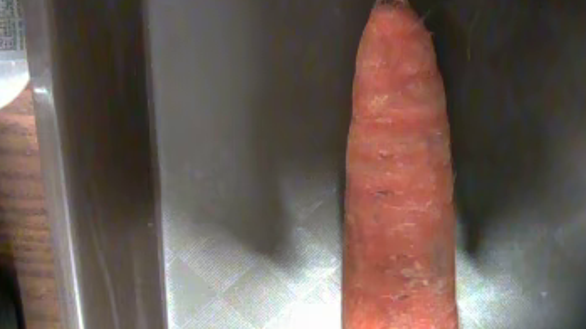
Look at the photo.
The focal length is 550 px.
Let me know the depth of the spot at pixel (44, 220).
Approximately 12.5 cm.
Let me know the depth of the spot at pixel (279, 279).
Approximately 11.9 cm.
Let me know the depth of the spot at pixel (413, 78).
Approximately 9.2 cm.
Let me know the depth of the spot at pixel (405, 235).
Approximately 9.3 cm.
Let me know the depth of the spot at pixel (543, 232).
Approximately 10.8 cm.
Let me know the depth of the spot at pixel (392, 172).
Approximately 9.3 cm.
